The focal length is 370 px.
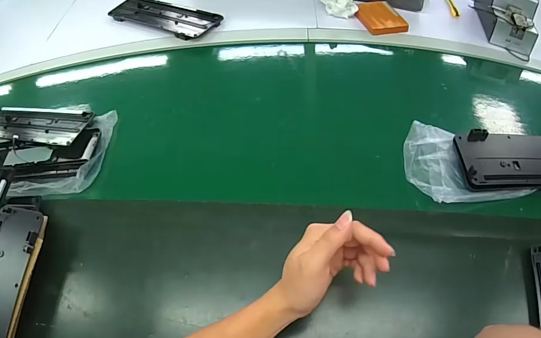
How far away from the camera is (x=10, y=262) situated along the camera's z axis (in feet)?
1.46

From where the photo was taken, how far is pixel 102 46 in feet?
2.66

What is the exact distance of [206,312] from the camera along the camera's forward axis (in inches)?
17.88

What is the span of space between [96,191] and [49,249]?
0.14m

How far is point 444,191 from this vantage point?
52.4cm

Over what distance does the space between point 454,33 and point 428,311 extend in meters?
0.67

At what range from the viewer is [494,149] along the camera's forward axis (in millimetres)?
552

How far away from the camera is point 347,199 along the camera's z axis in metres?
0.54

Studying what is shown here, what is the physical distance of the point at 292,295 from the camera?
1.150 feet

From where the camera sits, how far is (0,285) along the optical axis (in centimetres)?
42.7

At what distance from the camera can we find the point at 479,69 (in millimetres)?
839

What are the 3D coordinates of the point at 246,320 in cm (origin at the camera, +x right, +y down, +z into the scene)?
(-2.3, 15.8, 35.9)

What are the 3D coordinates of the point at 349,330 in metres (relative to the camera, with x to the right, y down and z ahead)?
(0.109, 0.203, 0.432)

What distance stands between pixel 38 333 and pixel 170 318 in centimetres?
23.7

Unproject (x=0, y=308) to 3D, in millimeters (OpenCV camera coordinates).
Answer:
(-402, 200, 405)

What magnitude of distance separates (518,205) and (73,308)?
74.9cm
